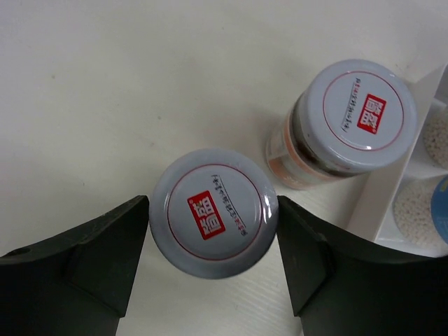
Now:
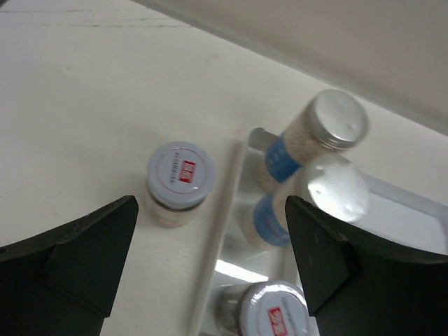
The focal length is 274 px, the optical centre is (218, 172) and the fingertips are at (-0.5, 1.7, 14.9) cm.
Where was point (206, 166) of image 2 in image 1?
[404, 111]
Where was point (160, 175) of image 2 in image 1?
[328, 111]
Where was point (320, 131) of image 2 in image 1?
out of view
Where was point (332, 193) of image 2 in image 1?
out of view
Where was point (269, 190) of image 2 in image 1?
[445, 163]
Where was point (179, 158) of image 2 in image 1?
[361, 88]
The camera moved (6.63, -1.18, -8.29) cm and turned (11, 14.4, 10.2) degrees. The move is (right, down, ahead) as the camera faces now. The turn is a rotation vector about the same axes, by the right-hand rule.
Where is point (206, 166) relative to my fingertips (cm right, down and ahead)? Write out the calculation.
Same point in image 1: (404, 111)
Lens distortion: small
Corrected for the turn = (404, 111) rotated by (-11, -14.4, -10.2) degrees = (306, 147)
Shift in x = 306 - 206 = 100 px
Pixels from centre = 306 - 218 = 88 px
Depth = (focal length * move right - pixels from centre * move ahead) / shift = (274 * 6.63 - 88 * (-8.29)) / 100 = (1816.62 - (-729.52)) / 100 = 2546.14 / 100 = 25.5 cm
Right of the camera = (x - centre x) * depth / focal length = (206 - 218) * 25.5 / 274 = -1.1 cm
Down from the camera = (y - centre y) * depth / focal length = (166 - 172) * 25.5 / 274 = -0.6 cm
Offset = (right, down, depth) - fingertips = (-1.1, -0.6, 25.5) - (-0.5, 1.7, 14.9) = (-0.6, -2.3, 10.6) cm
Between the fingers? no
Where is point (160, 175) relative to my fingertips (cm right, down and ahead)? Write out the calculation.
Same point in image 1: (328, 111)
Lens distortion: small
Corrected for the turn = (328, 111) rotated by (-11, -14.4, -10.2) degrees = (245, 156)
Shift in x = 245 - 160 = 85 px
Pixels from centre = 245 - 218 = 27 px
Depth = (focal length * move right - pixels from centre * move ahead) / shift = (274 * 6.63 - 27 * (-8.29)) / 85 = (1816.62 - (-223.83)) / 85 = 2040.45 / 85 = 24.0 cm
Right of the camera = (x - centre x) * depth / focal length = (160 - 218) * 24.0 / 274 = -5.1 cm
Down from the camera = (y - centre y) * depth / focal length = (175 - 172) * 24.0 / 274 = 0.3 cm
Offset = (right, down, depth) - fingertips = (-5.1, 0.3, 24.0) - (-0.5, 1.7, 14.9) = (-4.6, -1.4, 9.1) cm
Between the fingers? no
